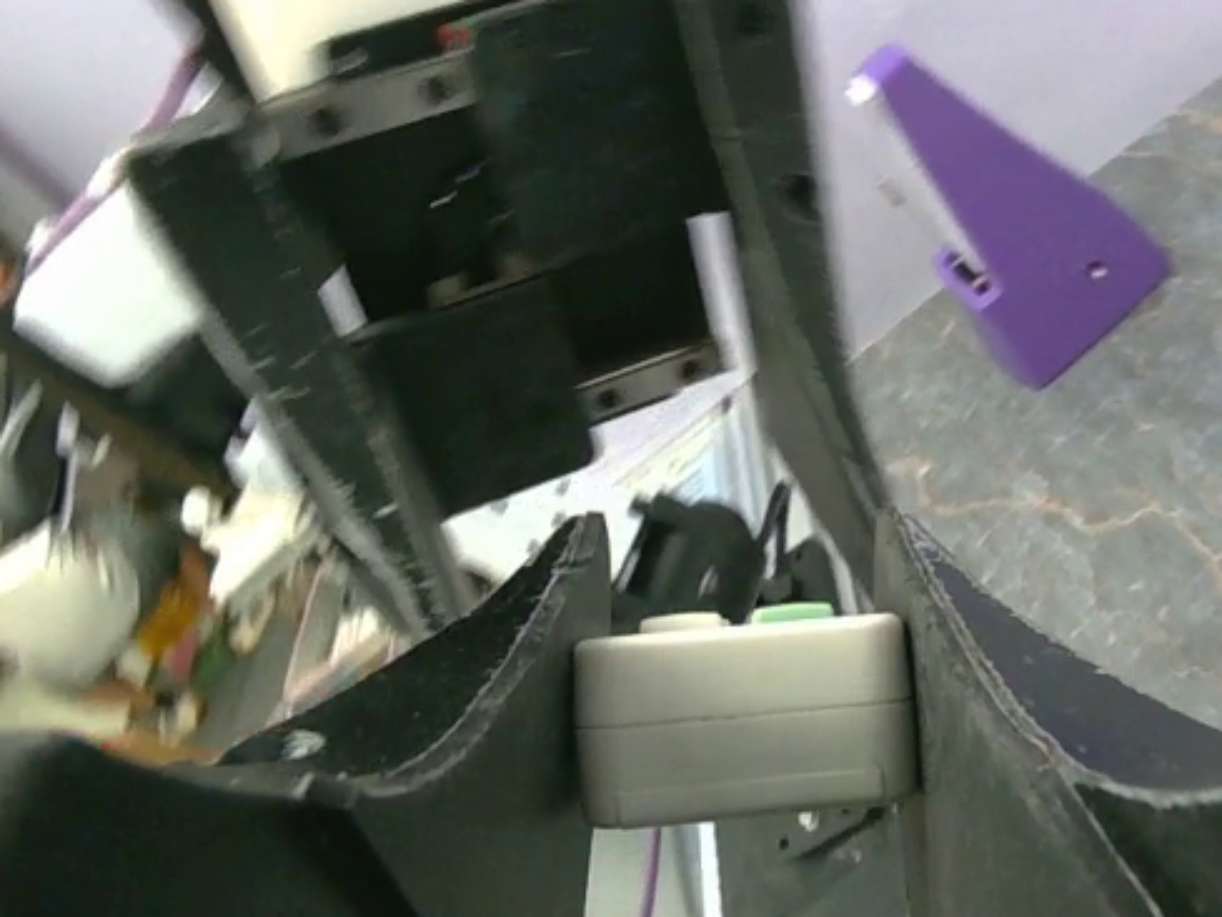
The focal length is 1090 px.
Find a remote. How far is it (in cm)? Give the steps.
Pixel: (747, 717)
Edge pixels: (736, 626), (752, 814)
Size in the image = √((752 − 736)² + (814 − 626)²) = 189 px
Actual size ≈ 1.8 cm
Distance from the camera = focal length × actual size / size in the image = 1090 × 1.8 / 189 = 10.4 cm
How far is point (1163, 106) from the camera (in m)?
0.71
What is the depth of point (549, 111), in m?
0.20
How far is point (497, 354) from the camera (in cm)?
21.7
